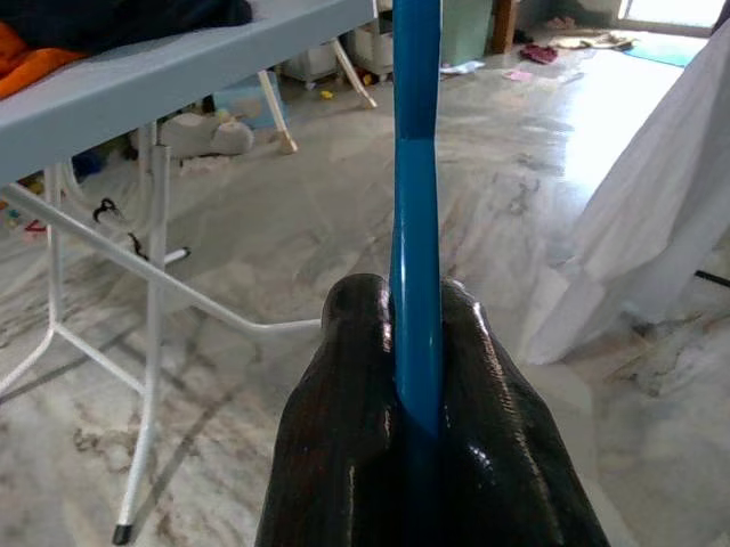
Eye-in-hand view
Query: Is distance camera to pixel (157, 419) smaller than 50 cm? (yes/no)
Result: No
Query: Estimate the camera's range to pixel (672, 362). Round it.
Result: 103 cm
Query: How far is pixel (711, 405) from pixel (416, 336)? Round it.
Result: 116 cm
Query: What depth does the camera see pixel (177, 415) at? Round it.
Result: 101 cm
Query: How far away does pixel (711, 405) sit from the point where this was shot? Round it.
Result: 96 cm
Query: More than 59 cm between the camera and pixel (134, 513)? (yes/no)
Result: Yes
